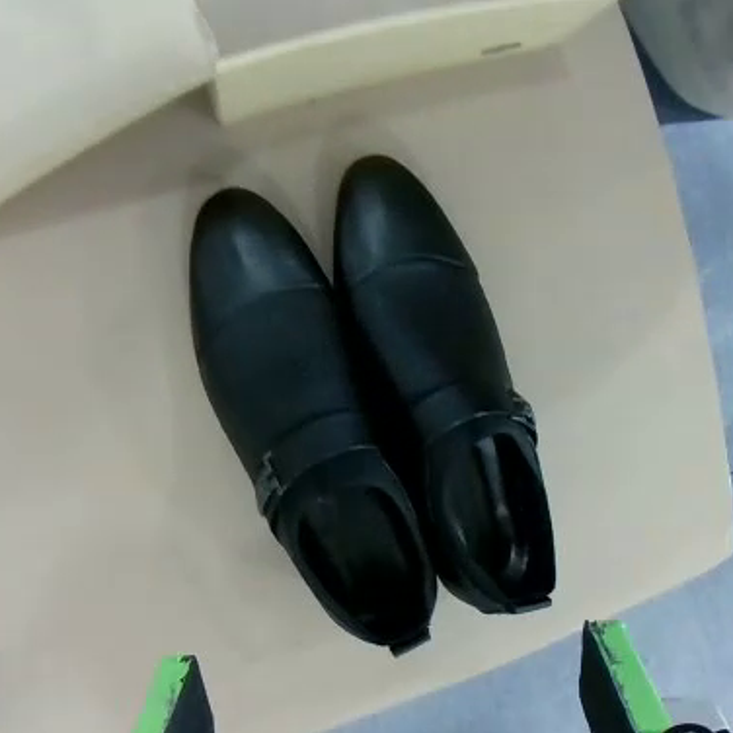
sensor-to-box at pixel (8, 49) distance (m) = 0.345
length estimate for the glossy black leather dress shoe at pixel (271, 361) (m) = 0.259
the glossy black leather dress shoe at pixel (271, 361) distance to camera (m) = 0.364
